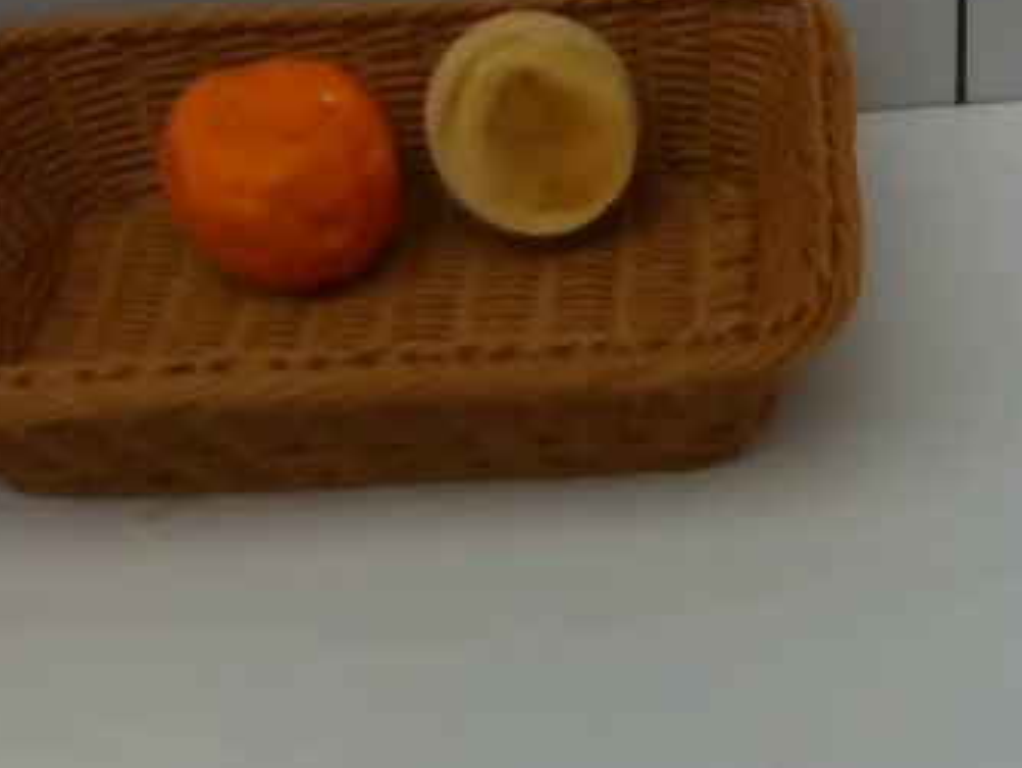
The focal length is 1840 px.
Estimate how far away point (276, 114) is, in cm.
57.0
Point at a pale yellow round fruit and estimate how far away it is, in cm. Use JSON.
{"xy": [527, 120], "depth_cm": 57.1}
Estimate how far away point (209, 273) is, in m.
0.61
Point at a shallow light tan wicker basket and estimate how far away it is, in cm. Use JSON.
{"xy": [328, 432], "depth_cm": 52.4}
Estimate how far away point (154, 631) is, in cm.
52.4
